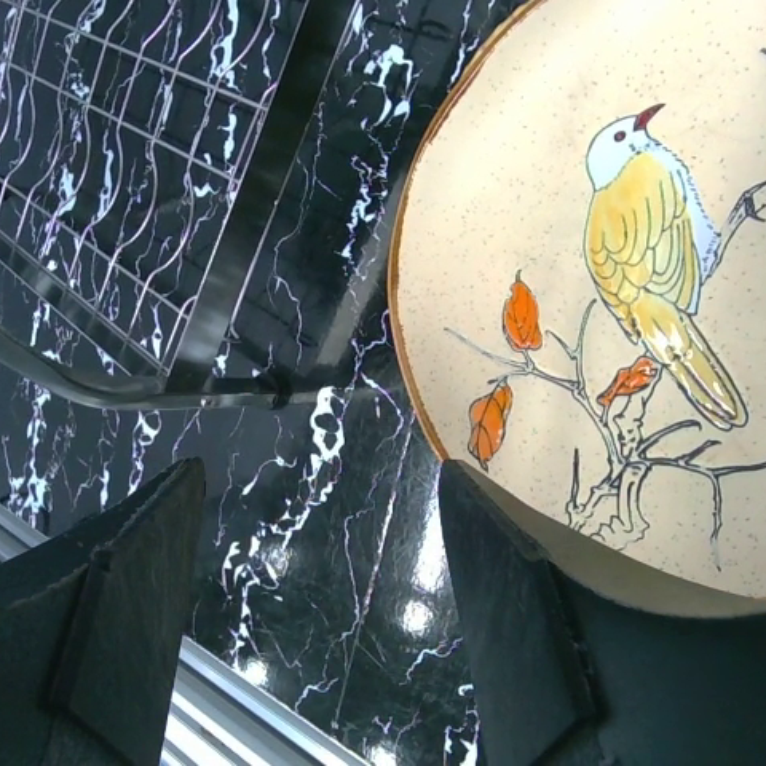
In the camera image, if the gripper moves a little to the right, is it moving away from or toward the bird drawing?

toward

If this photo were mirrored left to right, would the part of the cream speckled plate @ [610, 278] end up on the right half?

no

